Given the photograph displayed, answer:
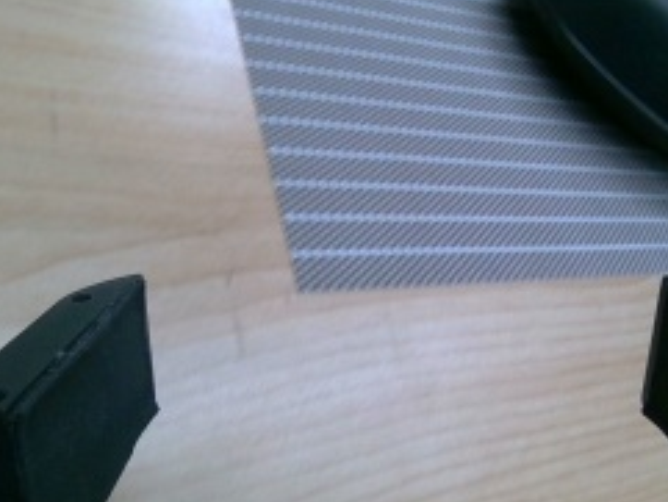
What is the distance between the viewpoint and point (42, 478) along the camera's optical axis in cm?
6.5

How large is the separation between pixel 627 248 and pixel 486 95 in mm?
85

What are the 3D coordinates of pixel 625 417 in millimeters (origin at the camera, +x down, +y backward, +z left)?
(55, -193, -96)

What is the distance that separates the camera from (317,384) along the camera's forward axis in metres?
0.16

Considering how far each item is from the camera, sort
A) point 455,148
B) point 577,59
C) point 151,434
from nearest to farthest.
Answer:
point 151,434
point 455,148
point 577,59

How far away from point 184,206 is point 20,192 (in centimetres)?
4.1

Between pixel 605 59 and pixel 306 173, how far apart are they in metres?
0.19

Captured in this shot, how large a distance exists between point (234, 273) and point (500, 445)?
9.0 cm

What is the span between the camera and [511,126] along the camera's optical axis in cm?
25.0

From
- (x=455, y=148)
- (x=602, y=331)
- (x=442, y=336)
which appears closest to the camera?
(x=442, y=336)

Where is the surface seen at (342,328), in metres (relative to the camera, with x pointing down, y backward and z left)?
(0.022, -0.171, -0.002)

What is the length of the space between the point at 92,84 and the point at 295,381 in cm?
10.7

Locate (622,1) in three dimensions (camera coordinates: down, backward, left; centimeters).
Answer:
(-14.1, -34.0, -16.3)

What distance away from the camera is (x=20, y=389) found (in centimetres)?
6.4

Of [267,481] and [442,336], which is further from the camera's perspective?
[442,336]

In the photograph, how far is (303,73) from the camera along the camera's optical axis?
21.9 cm

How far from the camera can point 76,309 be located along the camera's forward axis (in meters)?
0.08

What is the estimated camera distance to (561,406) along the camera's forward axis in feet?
0.61

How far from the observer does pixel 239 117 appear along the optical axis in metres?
0.20

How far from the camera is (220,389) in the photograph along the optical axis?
150mm

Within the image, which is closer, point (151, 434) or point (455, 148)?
point (151, 434)

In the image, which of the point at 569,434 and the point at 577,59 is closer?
the point at 569,434

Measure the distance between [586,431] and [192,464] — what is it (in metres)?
0.12
